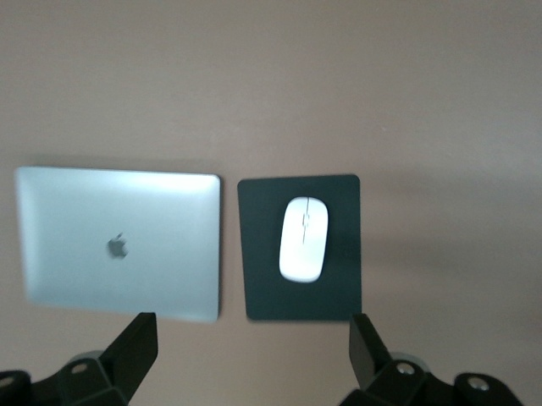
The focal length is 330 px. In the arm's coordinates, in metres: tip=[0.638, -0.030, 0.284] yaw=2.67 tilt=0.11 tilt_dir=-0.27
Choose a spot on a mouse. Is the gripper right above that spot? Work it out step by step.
Mouse: pixel (303, 237)
Where the gripper would land: (287, 230)
Offset right in the picture ≈ 0.022 m
Offset up in the picture ≈ -0.009 m
Picture right, in the arm's axes = (cos(yaw), sin(yaw)) = (cos(2.67), sin(2.67)) = (-0.891, 0.454)
Picture up, in the arm's axes = (-sin(yaw), cos(yaw)) = (-0.454, -0.891)
Move = offset right * picture right + offset up * picture up = 0.022 * (-0.891, 0.454) + (-0.009) * (-0.454, -0.891) = (-0.016, 0.018) m
New position = tip + move = (0.638, -0.030) + (-0.016, 0.018) = (0.622, -0.012) m
Distance to move = sqrt((-0.016)^2 + 0.018^2) = 0.024 m
Lined up (within 0.02 m)? 0.024 >= 0.02, so no
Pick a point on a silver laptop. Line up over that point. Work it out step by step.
Silver laptop: pixel (124, 241)
Where the gripper would land: (287, 230)
Offset right in the picture ≈ -0.234 m
Offset up in the picture ≈ -0.017 m
Picture right, in the arm's axes = (cos(yaw), sin(yaw)) = (cos(2.67), sin(2.67)) = (-0.891, 0.454)
Picture up, in the arm's axes = (-sin(yaw), cos(yaw)) = (-0.454, -0.891)
Move = offset right * picture right + offset up * picture up = -0.234 * (-0.891, 0.454) + (-0.017) * (-0.454, -0.891) = (0.216, -0.091) m
New position = tip + move = (0.638, -0.030) + (0.216, -0.091) = (0.854, -0.121) m
Distance to move = sqrt(0.216^2 + (-0.091)^2) = 0.234 m
Lined up already (within 0.02 m)? 0.234 >= 0.02, so no
